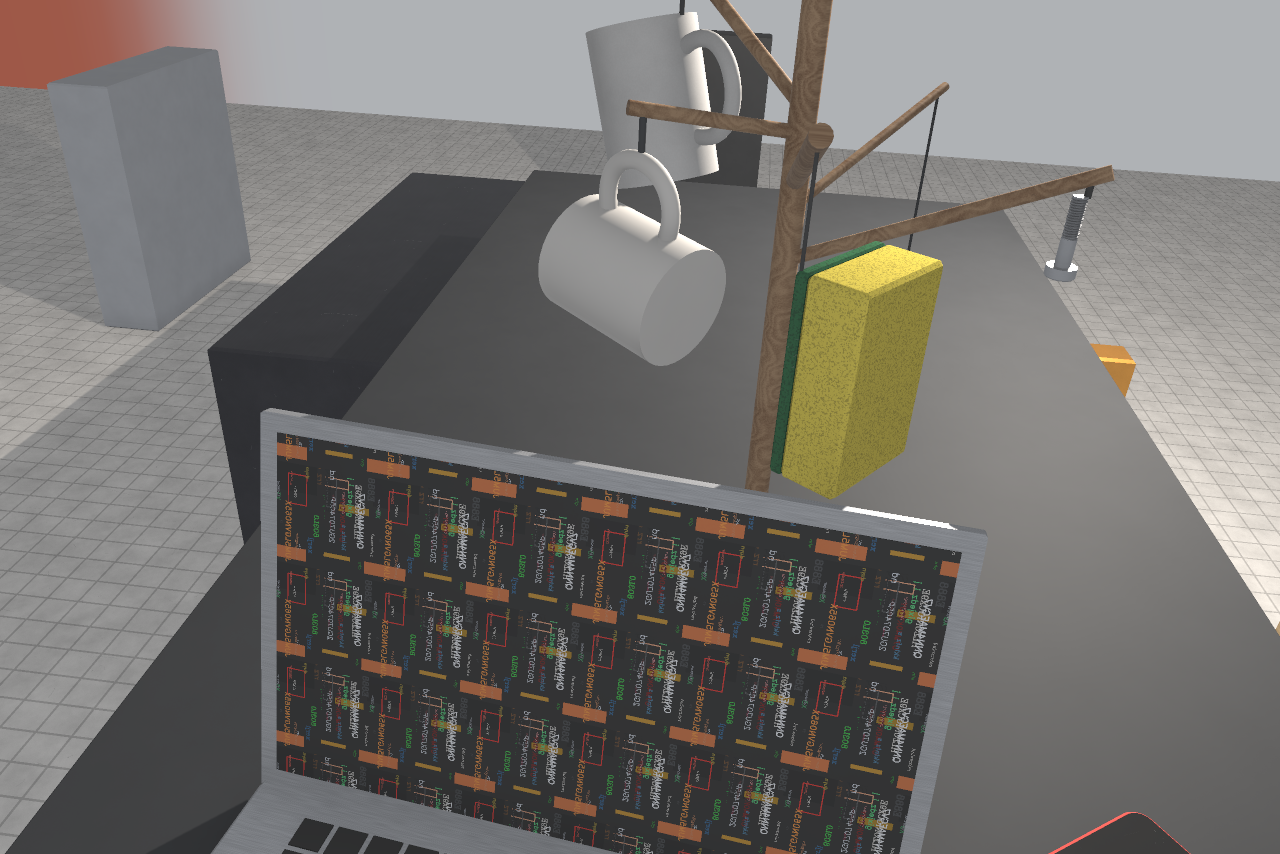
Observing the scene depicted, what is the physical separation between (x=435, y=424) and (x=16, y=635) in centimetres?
108.4

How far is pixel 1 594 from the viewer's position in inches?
64.18

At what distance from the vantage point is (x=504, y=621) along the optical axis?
47.0cm

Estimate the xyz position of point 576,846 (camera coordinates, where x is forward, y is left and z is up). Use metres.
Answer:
(0.493, 0.031, -0.207)

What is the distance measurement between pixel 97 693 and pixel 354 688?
1183 millimetres

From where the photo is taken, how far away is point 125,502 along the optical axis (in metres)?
1.867

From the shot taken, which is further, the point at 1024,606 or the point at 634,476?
the point at 1024,606

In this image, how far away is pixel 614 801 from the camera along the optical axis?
48.1 centimetres

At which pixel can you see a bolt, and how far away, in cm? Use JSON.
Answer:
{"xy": [1068, 243], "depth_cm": 48.9}

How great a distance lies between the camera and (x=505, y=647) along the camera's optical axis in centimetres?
47.3

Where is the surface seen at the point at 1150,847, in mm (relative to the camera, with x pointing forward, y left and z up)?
(520, -266, -219)

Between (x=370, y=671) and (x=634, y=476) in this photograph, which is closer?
(x=634, y=476)

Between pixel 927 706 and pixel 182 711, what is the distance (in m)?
0.421

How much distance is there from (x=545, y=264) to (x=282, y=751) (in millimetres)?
291

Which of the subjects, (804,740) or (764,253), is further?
(764,253)

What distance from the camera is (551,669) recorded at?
18.53 inches

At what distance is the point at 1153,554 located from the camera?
0.760 m

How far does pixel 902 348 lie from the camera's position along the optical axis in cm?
45.5
